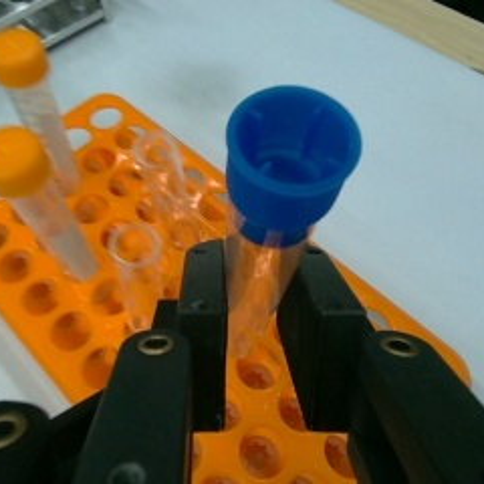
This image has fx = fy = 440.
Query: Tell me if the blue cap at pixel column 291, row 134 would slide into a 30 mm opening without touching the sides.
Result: Yes.
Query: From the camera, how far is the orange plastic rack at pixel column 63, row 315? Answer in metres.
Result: Approx. 0.190 m.
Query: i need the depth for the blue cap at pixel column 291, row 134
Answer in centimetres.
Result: Approx. 6.1 cm.
